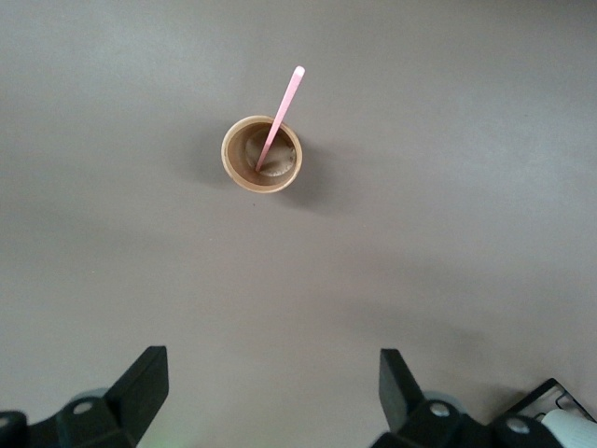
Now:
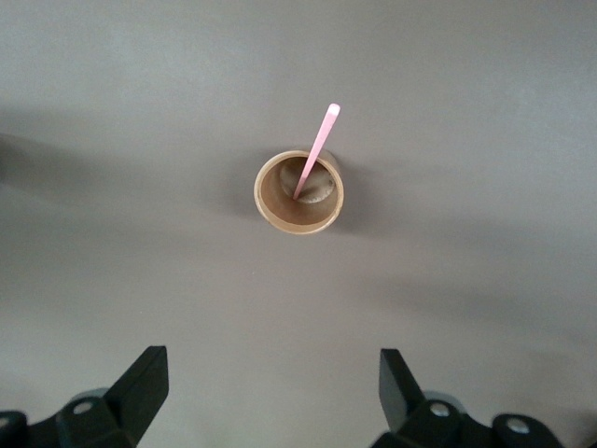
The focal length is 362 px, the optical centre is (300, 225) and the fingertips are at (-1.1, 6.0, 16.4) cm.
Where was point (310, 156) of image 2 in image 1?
[274, 121]
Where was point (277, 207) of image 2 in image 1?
[241, 170]
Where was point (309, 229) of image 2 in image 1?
[268, 189]
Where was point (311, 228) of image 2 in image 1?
[270, 188]
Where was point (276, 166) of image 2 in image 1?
[243, 132]
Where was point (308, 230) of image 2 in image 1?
[267, 189]
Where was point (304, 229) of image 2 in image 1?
[264, 188]
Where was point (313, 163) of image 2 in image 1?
[277, 129]
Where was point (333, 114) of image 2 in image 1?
[298, 75]
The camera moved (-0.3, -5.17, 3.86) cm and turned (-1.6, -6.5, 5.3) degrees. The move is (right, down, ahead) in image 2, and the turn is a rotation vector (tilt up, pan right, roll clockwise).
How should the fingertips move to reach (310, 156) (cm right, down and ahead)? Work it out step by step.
Same point in image 1: (274, 121)
Lens distortion: small
Without the rotation = (274, 121) rotated by (1.6, 6.5, -5.3) degrees = (305, 111)
Parallax in y = 111 - 156 = -45 px
Pixels from centre = 111 - 225 = -114 px
Depth = (focal length * move down - pixels from centre * move ahead) / parallax = (362 * (-5.17) - (-114) * 3.86) / (-45) = (-1871.54 - (-440.04)) / (-45) = -1431.5 / (-45) = 31.8 cm
Right of the camera = (x - centre x) * depth / focal length = (310 - 300) * 31.8 / 362 = 0.9 cm
Down from the camera = (y - centre y) * depth / focal length = (156 - 225) * 31.8 / 362 = -6.1 cm
Offset = (right, down, depth) - fingertips = (0.9, -6.1, 31.8) - (-1.1, 6.0, 16.4) = (2.0, -12.1, 15.4) cm
Between the fingers? no
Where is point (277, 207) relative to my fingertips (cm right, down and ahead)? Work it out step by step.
Same point in image 1: (241, 170)
Lens distortion: small
Without the rotation = (241, 170) rotated by (1.6, 6.5, -5.3) degrees = (277, 164)
Parallax in y = 164 - 207 = -43 px
Pixels from centre = 164 - 225 = -61 px
Depth = (focal length * move down - pixels from centre * move ahead) / parallax = (362 * (-5.17) - (-61) * 3.86) / (-43) = (-1871.54 - (-235.46)) / (-43) = -1636.08 / (-43) = 38.0 cm
Right of the camera = (x - centre x) * depth / focal length = (277 - 300) * 38.0 / 362 = -2.4 cm
Down from the camera = (y - centre y) * depth / focal length = (207 - 225) * 38.0 / 362 = -1.9 cm
Offset = (right, down, depth) - fingertips = (-2.4, -1.9, 38.0) - (-1.1, 6.0, 16.4) = (-1.3, -7.9, 21.6) cm
Between the fingers? no
